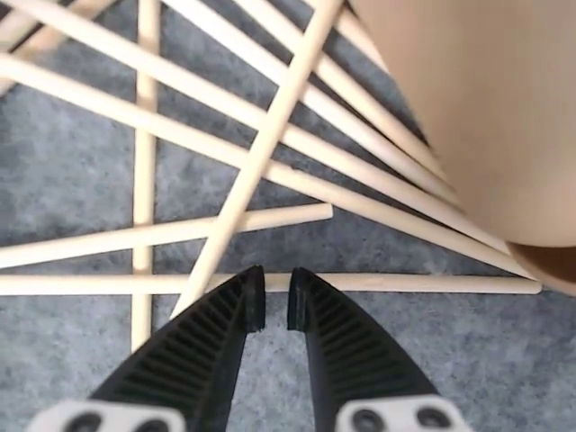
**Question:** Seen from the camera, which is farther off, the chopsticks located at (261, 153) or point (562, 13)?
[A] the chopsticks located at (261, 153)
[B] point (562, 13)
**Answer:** A

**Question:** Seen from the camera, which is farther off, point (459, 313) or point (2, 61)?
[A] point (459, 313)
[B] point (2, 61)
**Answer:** A

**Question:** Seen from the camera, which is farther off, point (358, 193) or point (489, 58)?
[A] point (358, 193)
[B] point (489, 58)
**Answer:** A

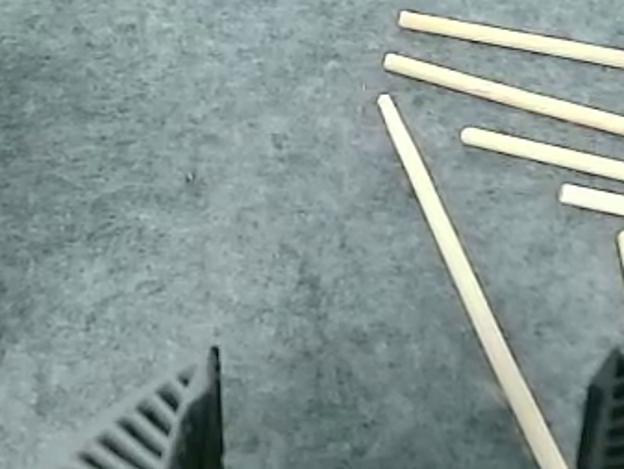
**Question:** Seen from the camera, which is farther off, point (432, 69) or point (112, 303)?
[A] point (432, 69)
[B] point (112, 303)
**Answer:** A

